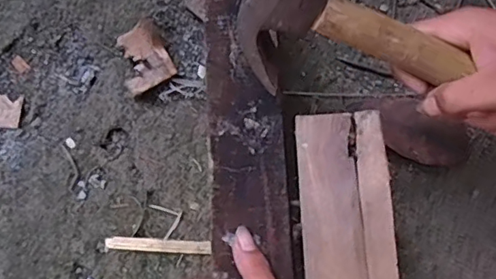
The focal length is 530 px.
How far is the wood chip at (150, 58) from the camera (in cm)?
51.8
